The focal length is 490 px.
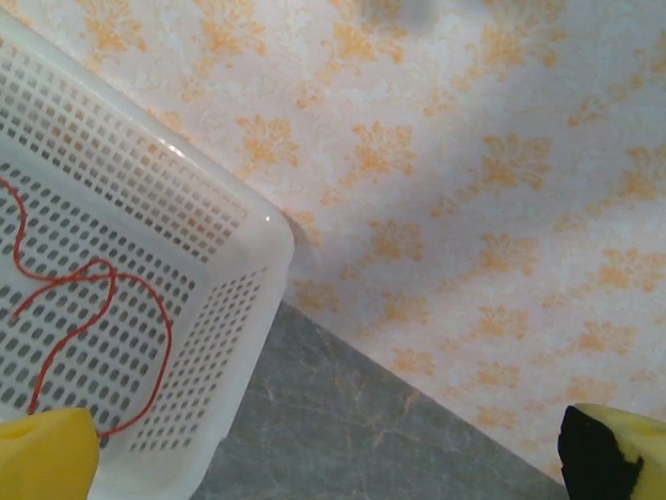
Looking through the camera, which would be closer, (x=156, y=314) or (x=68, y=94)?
(x=68, y=94)

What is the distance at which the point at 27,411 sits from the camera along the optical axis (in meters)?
0.337

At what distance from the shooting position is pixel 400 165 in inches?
14.86

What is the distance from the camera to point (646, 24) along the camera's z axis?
10.72 inches

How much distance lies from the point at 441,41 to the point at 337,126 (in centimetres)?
9.6

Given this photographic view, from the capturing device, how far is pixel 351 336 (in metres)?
0.553

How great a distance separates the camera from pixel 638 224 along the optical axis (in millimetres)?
365

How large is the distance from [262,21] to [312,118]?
0.251 feet

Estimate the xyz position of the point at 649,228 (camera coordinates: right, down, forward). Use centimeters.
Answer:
(23.6, -1.6, 36.6)

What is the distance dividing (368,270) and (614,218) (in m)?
0.209

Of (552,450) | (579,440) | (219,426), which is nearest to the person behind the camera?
(579,440)

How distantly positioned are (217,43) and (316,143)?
0.335 ft

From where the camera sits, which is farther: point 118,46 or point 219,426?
point 118,46

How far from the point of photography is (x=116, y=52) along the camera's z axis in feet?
1.193

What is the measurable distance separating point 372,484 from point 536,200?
1.068ft

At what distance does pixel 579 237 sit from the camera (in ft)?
1.268

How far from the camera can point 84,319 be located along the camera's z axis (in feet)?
1.272

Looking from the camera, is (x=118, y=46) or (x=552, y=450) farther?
(x=552, y=450)

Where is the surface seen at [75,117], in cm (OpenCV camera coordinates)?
(-21.4, -11.0, 39.3)

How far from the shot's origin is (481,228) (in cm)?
40.3

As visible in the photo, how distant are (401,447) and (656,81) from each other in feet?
1.383

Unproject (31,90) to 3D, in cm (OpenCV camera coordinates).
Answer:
(-24.5, -12.9, 38.2)

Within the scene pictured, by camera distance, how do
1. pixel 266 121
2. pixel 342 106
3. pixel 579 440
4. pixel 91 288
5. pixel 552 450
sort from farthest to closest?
1. pixel 552 450
2. pixel 91 288
3. pixel 266 121
4. pixel 342 106
5. pixel 579 440
